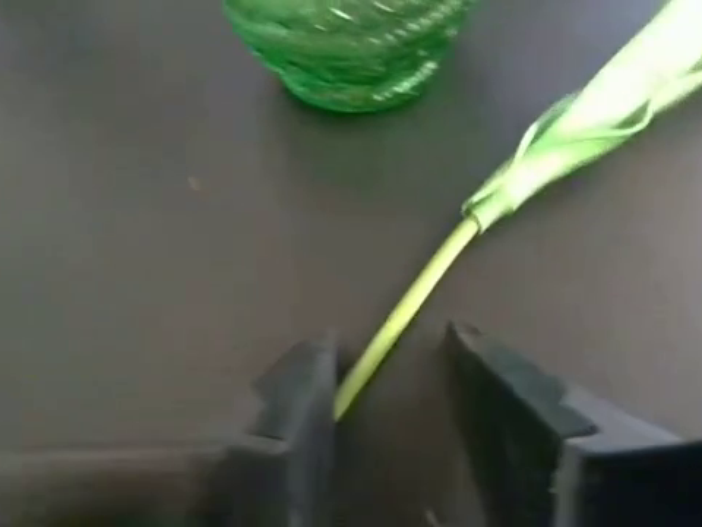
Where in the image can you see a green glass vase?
[350, 53]

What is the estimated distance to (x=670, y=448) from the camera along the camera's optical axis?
0.041 m

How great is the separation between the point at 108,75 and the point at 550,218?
0.139m

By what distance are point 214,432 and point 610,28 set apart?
0.491 feet

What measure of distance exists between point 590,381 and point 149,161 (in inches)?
4.94

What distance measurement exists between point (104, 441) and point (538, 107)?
133 millimetres

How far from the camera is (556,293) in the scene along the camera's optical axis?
106 mm

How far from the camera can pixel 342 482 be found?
0.322ft

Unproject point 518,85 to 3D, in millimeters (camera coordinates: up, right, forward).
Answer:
(49, 46, 130)

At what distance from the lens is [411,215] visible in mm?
117

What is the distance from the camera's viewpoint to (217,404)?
0.106 metres

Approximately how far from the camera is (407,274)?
11.2 centimetres

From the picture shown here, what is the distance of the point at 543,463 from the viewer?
0.206 ft

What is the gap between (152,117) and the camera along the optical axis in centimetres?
14.2

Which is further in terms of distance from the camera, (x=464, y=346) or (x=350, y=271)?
(x=350, y=271)

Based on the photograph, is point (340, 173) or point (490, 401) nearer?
point (490, 401)

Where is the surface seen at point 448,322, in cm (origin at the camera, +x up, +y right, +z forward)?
(-1.3, 2.2, 10.6)
